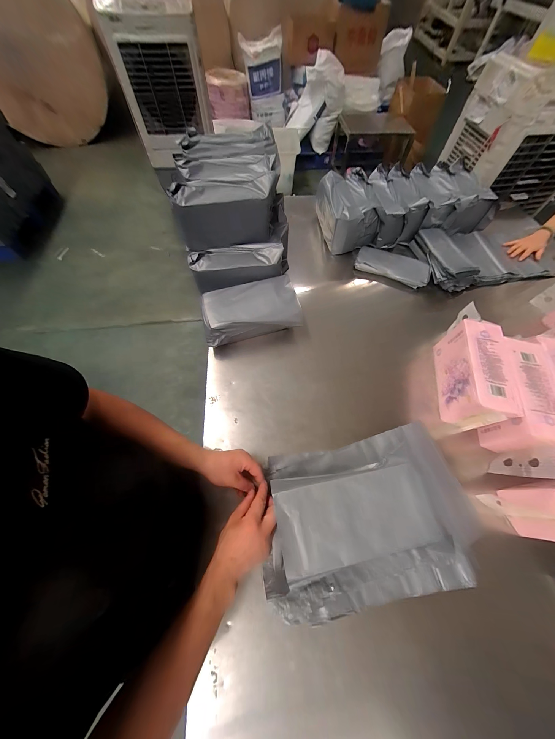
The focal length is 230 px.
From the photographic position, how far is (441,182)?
0.933 meters

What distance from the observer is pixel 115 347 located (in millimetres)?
1662

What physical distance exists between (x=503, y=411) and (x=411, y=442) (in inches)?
7.37

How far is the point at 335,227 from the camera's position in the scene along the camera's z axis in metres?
0.800

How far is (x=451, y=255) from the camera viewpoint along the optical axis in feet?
3.045

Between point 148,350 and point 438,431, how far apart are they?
173.1 cm

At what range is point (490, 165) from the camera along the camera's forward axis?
3.863 ft

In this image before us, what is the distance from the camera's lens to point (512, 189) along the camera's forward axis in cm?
124.7

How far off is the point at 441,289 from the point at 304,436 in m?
0.726

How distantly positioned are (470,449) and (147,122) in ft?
9.097

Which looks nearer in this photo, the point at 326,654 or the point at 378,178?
the point at 326,654

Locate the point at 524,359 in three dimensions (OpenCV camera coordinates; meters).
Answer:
(0.576, -0.024, 0.544)

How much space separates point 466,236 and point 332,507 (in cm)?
117.2

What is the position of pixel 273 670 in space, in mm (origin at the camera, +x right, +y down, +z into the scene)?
(-7, 503, 388)

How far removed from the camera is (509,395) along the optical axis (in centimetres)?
50.4

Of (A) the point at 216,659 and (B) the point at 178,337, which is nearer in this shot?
(A) the point at 216,659

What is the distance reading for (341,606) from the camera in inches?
16.42

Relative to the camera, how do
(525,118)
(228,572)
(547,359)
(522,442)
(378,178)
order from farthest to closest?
(525,118), (378,178), (547,359), (522,442), (228,572)

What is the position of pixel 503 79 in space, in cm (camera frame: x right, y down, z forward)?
(107.2, -138.1, 110.7)

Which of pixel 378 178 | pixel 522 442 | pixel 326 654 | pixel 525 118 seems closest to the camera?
pixel 326 654

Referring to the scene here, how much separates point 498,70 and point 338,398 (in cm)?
179.5

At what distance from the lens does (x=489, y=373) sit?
52.1 cm

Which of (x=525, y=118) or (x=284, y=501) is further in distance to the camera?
(x=525, y=118)
